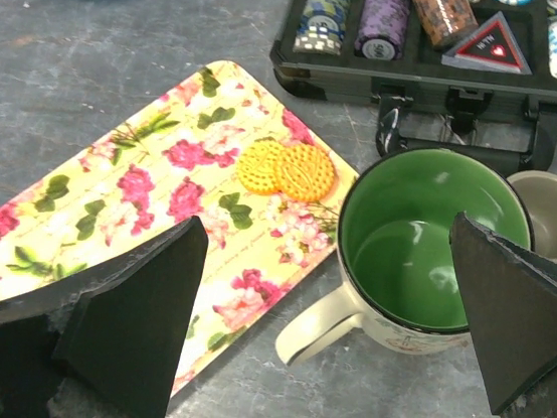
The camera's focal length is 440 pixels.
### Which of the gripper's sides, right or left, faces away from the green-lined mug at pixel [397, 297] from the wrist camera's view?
left

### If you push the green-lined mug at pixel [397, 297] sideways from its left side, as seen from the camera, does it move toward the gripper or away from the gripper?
away from the gripper

